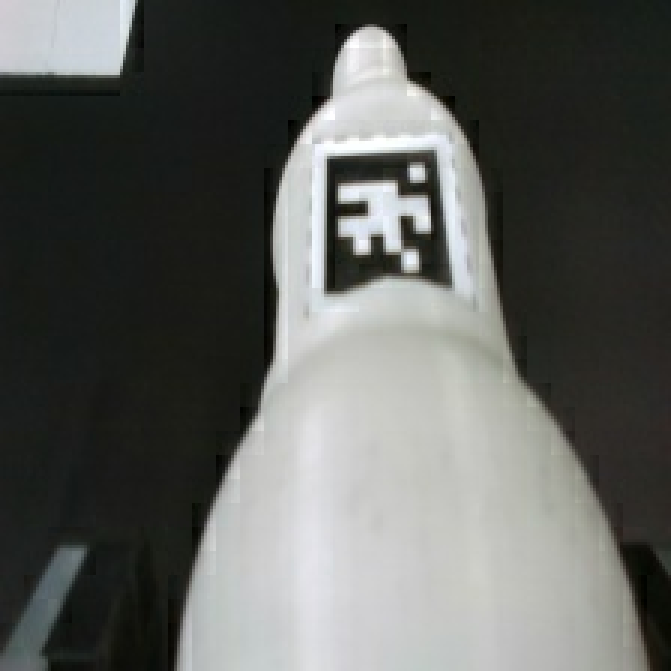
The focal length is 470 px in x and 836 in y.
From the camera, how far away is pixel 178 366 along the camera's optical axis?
117 millimetres

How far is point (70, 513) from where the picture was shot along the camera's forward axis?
105 mm

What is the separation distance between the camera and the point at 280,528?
48 mm

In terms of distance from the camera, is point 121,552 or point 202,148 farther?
point 202,148

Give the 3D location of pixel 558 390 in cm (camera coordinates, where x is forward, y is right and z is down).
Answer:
(11.7, 5.4, 0.8)

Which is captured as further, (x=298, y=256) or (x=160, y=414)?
(x=160, y=414)

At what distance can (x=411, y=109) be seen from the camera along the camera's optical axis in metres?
0.076

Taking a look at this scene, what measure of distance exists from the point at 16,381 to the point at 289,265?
8.6 centimetres

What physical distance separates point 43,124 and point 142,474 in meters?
0.079

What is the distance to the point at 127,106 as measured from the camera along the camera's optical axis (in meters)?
0.148

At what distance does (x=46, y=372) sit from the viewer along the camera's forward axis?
0.116 metres

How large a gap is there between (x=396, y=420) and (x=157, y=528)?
0.239 ft

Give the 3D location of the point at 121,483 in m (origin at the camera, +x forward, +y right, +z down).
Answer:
(0.107, -0.049, 0.020)

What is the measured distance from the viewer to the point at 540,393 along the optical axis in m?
0.116

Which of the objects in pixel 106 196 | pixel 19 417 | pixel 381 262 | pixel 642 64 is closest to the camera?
pixel 381 262

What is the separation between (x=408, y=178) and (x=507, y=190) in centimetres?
7.9

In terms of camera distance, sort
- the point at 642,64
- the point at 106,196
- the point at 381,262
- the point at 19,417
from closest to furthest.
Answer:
the point at 381,262 → the point at 19,417 → the point at 106,196 → the point at 642,64

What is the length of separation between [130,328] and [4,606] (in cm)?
4.3

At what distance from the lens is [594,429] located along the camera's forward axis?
0.113 metres

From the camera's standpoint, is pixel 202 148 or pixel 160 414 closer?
pixel 160 414

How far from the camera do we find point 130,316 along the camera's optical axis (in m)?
0.122

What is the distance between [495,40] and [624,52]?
4.3cm

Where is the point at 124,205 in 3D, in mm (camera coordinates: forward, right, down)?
(134, -61, -20)
